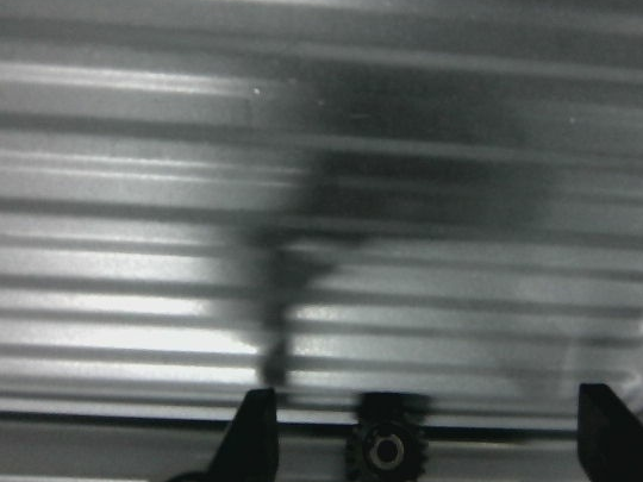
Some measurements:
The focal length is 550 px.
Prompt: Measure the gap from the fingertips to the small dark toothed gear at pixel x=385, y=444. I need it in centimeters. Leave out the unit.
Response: 1.8

